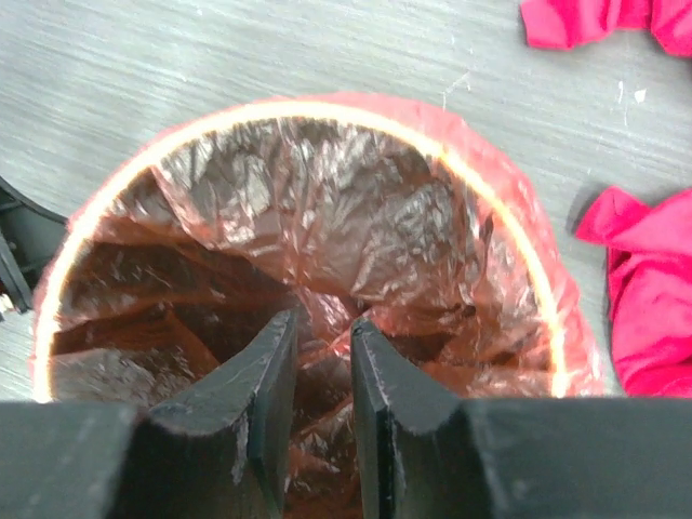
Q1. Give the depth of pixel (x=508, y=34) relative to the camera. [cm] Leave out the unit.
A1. 45.1

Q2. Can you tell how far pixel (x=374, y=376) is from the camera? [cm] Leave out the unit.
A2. 9.3

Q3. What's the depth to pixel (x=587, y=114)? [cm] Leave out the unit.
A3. 44.1

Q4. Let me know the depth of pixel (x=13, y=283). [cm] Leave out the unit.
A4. 26.5

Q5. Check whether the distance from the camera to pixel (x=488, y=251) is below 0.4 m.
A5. Yes.

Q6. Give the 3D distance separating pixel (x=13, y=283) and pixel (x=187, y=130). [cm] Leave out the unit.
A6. 15.9

